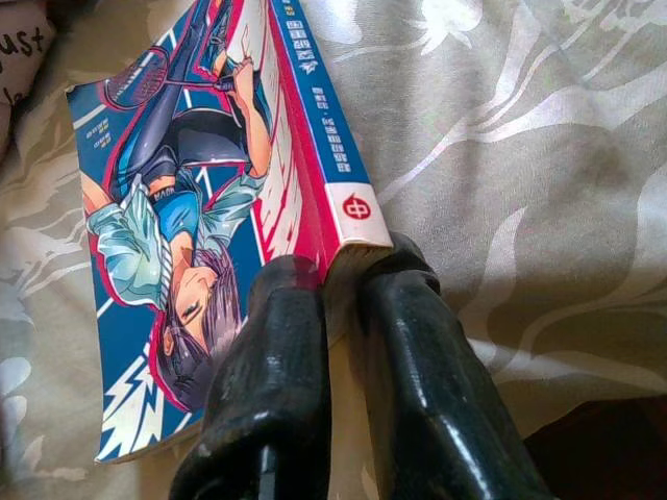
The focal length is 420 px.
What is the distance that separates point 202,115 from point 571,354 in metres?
0.18

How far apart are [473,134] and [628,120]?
50 millimetres

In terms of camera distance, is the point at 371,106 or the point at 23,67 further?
the point at 23,67

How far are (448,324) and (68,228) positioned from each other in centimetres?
22.5

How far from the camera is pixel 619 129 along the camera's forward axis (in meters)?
0.14

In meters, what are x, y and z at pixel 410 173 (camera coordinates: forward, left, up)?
(0.151, -0.029, 0.026)

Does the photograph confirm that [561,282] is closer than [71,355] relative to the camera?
Yes

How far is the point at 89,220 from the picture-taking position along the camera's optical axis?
0.699 feet

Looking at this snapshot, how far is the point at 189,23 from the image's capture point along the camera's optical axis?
223mm

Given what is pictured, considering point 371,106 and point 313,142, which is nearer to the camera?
point 313,142

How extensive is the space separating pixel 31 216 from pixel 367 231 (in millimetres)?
240

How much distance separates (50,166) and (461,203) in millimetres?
243

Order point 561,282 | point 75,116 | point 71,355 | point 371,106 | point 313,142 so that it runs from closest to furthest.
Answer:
point 313,142 → point 561,282 → point 371,106 → point 71,355 → point 75,116

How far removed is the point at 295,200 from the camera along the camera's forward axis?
0.12 m

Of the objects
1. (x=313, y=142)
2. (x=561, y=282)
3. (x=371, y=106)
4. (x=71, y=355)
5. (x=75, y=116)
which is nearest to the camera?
(x=313, y=142)

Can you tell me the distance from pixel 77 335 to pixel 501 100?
209 mm

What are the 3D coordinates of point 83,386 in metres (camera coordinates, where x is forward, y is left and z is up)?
(0.185, 0.109, -0.062)

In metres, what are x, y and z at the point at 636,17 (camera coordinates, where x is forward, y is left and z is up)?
(0.149, -0.110, 0.082)

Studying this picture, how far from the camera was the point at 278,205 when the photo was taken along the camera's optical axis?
0.14m

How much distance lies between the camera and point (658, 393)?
151 millimetres

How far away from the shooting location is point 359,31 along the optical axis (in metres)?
0.18

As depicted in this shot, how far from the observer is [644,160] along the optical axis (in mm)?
136

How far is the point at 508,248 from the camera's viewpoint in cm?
13.9
